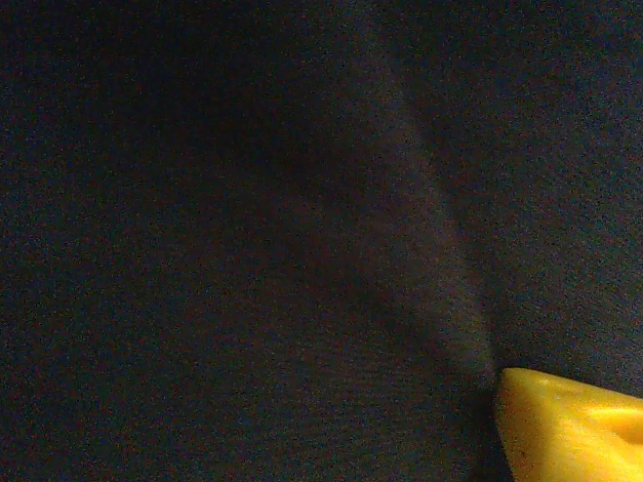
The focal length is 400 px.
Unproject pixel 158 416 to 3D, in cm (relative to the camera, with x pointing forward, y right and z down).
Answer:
(7.7, -3.1, 3.4)

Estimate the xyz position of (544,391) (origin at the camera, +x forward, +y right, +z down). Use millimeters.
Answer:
(77, 43, 29)

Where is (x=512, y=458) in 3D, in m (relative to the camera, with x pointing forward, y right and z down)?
(0.084, 0.040, 0.045)

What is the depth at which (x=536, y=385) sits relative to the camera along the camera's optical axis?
3.13 inches

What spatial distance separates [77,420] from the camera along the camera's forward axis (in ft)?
0.224

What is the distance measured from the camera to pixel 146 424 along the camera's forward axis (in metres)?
0.076

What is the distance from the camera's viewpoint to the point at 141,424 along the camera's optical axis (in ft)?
0.250

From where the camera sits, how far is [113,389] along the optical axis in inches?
3.10

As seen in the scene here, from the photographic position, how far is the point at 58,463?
6.2cm

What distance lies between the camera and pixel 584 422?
6.7 cm

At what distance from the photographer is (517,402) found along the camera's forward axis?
0.270 feet

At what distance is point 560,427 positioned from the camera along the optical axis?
0.226 feet
